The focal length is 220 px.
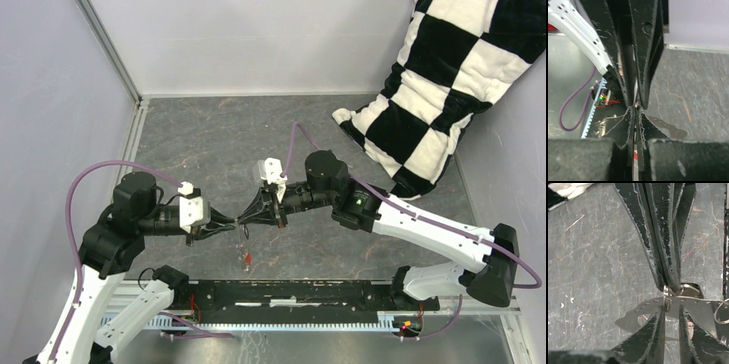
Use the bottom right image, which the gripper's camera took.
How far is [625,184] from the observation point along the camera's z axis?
0.368 ft

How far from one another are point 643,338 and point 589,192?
25.47 inches

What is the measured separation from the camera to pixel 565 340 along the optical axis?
49.0 centimetres

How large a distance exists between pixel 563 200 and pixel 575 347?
0.410m

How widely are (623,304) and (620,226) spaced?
20.9 cm

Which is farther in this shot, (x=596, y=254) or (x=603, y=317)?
(x=596, y=254)

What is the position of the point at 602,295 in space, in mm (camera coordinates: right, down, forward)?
(-76, 49, 511)

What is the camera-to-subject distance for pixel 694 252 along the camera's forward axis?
0.492 m

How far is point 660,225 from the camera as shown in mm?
116

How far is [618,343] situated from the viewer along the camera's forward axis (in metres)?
0.453

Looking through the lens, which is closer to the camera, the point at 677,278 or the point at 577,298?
the point at 677,278

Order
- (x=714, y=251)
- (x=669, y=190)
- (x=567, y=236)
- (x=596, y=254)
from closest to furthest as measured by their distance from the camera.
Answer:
(x=669, y=190)
(x=714, y=251)
(x=596, y=254)
(x=567, y=236)

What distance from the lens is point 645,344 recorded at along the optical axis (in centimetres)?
8.4

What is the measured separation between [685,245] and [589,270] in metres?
0.232

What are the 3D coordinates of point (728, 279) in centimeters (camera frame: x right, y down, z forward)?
(18.7, 1.3, 44.2)

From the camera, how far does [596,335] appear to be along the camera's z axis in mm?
474

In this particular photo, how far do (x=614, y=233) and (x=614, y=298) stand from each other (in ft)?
0.567

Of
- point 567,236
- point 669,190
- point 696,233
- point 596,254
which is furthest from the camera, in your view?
point 567,236

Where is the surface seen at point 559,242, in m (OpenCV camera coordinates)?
(-0.198, -0.079, 0.615)

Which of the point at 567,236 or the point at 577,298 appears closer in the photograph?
the point at 577,298

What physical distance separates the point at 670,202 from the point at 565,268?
1.633 ft

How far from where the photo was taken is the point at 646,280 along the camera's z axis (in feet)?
1.626

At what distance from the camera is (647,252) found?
0.407 feet
